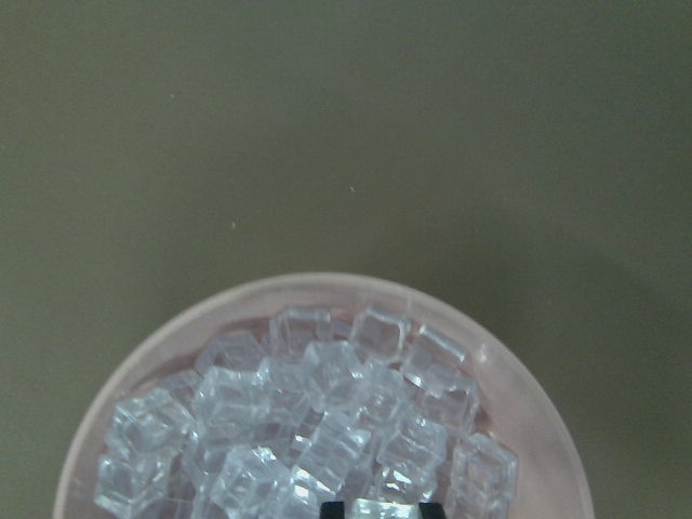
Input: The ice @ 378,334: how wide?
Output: 23 mm
